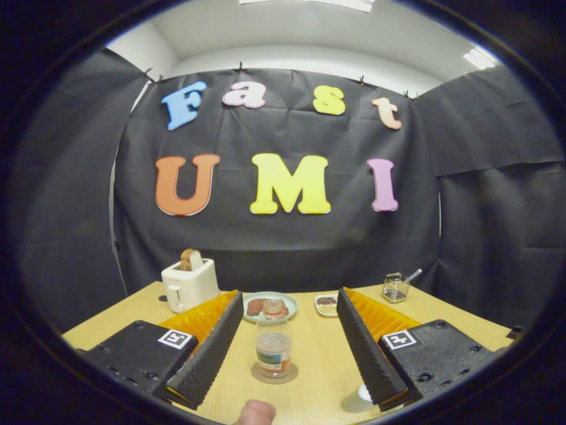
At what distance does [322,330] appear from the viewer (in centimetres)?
42.6

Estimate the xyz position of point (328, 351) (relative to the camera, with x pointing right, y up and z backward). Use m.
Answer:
(0.104, -0.375, -0.331)

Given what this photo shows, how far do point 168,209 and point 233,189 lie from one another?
1.013 feet

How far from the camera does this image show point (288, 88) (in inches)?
34.65

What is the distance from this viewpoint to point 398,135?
0.91 metres

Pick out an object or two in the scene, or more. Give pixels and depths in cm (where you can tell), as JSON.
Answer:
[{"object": "white toaster", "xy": [190, 285], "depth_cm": 45.9}, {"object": "round coaster", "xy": [274, 376]}, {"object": "bottle", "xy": [273, 348], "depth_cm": 22.9}, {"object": "wire holder", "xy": [395, 287]}, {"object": "small dish", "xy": [326, 304], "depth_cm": 56.4}, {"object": "light wooden counter", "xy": [319, 360], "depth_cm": 30.0}]

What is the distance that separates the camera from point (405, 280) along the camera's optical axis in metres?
0.54

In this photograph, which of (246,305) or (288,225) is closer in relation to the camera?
(246,305)

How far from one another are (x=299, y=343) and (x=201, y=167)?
82.6 centimetres

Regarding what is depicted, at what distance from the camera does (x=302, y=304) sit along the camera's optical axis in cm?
58.3

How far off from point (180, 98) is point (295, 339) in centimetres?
135.1

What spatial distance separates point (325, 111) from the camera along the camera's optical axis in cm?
89.0

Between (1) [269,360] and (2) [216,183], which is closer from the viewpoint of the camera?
(1) [269,360]

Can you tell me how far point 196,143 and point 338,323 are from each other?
99.0 cm

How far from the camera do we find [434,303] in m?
0.46

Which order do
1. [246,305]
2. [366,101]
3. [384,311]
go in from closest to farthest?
[384,311], [246,305], [366,101]

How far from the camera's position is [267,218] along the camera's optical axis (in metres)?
0.78

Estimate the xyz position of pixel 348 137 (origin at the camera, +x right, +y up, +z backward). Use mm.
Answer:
(333, 449, -888)
